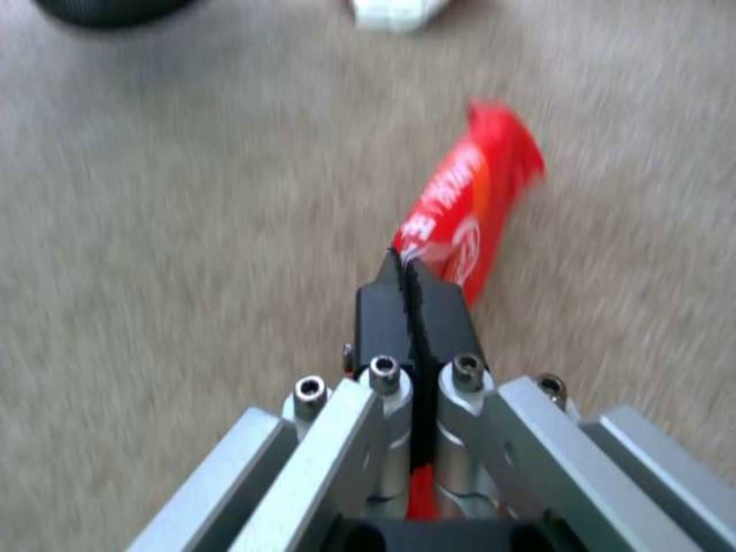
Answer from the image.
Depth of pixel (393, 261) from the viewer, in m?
0.138 m
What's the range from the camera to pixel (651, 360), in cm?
16.6 cm
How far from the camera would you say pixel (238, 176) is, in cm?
23.6 cm
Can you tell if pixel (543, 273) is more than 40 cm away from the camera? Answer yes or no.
no
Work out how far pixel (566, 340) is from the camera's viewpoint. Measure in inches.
6.7 in
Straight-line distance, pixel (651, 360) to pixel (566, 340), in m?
0.036 m
